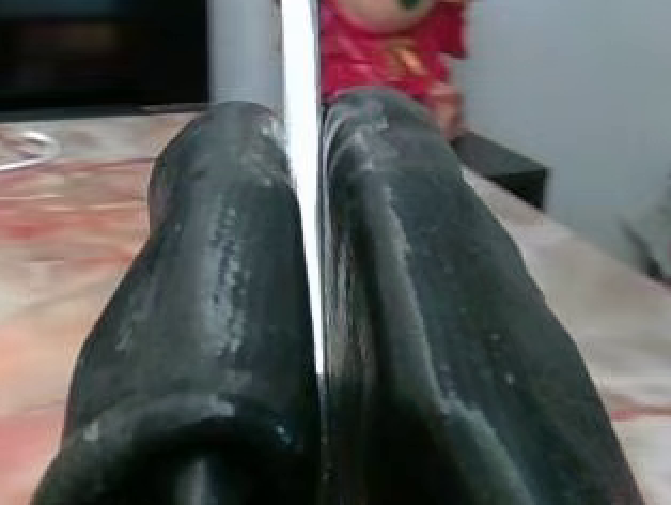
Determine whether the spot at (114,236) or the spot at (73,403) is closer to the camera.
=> the spot at (73,403)
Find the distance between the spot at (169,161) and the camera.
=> 88 millimeters
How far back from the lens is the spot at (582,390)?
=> 71 millimeters
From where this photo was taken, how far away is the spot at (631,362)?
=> 439 millimeters
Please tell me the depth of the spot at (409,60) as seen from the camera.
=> 1296 millimeters
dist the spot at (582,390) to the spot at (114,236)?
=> 498 millimeters
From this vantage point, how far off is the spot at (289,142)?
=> 96 millimeters
